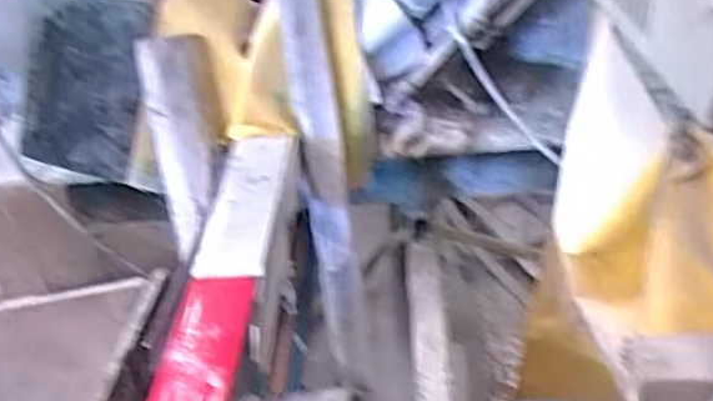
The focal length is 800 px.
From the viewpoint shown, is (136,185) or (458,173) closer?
(136,185)

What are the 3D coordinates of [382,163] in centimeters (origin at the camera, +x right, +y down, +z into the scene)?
(3.7, -5.3, 112.4)

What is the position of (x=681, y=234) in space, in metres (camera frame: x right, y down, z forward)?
(0.303, 0.032, 0.729)

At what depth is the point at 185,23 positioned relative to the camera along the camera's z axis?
3.381 feet

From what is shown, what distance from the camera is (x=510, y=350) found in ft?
5.256

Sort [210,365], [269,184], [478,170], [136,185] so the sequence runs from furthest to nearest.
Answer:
[478,170], [136,185], [269,184], [210,365]

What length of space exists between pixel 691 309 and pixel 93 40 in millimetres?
775

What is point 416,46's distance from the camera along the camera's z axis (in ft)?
3.362

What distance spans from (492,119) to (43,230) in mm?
921

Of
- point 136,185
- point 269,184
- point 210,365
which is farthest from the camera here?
point 136,185

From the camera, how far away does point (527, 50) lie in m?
1.204

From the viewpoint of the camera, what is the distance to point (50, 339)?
43.54 inches

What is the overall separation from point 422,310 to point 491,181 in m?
0.229

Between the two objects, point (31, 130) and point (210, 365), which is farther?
point (31, 130)

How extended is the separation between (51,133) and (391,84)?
0.438 meters

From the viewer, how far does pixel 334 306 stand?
1097 mm

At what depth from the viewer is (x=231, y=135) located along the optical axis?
103.7 cm

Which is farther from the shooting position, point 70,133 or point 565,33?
point 565,33

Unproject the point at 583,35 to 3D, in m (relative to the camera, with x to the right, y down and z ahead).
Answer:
(0.331, -0.240, 1.142)

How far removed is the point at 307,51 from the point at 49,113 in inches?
13.13

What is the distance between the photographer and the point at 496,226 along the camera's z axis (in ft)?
6.231

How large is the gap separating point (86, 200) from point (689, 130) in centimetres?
95.1

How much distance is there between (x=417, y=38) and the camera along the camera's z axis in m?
1.018
